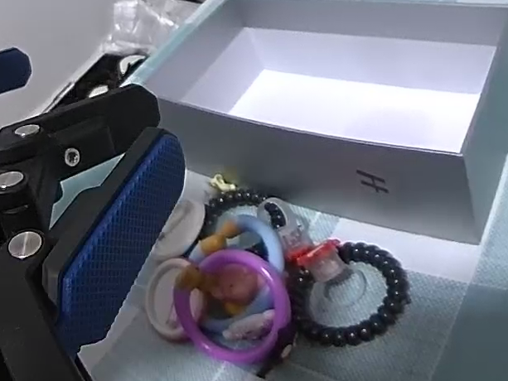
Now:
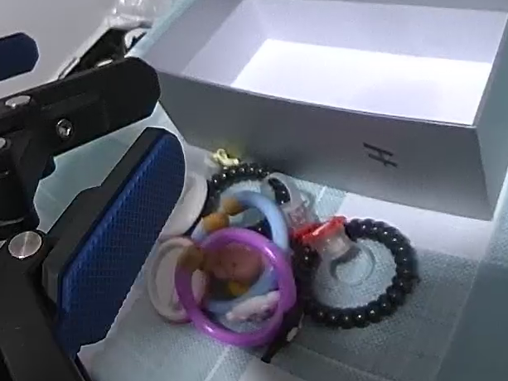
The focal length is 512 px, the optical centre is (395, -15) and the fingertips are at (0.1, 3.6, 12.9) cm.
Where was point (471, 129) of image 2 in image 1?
[460, 157]
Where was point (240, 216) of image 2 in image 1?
[237, 239]
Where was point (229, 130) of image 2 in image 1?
[226, 156]
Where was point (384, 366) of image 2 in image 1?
out of view
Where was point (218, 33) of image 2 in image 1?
[216, 63]
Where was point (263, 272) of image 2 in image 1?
[259, 292]
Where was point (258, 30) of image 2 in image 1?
[255, 60]
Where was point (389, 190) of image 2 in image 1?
[380, 215]
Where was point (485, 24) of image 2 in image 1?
[473, 57]
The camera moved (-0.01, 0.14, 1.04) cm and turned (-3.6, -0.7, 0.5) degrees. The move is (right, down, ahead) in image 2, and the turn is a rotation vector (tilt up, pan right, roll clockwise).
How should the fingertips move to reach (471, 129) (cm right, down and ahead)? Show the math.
In image 1: (460, 157)
Lens distortion: small
Corrected for the turn = (460, 157) rotated by (3.6, 0.7, -0.5) degrees = (466, 122)
Shift in y = 122 - 129 = -7 px, too small to triangulate
Depth ≈ 16.2 cm
Right of the camera ≈ 2.5 cm
Down from the camera ≈ 4.7 cm
Offset = (right, down, depth) - fingertips = (2.5, 4.7, 16.2) - (0.1, 3.6, 12.9) = (2.4, 1.1, 3.3) cm
If I closed now, would that point be between the fingertips? no
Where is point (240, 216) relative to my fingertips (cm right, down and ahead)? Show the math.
In image 1: (237, 239)
Lens distortion: too large to triangulate
Depth ≈ 20.2 cm
Right of the camera ≈ -6.8 cm
Down from the camera ≈ 10.2 cm
Offset = (right, down, depth) - fingertips = (-6.8, 10.2, 20.2) - (0.1, 3.6, 12.9) = (-6.9, 6.6, 7.3) cm
If I closed now, would that point be between the fingertips? no
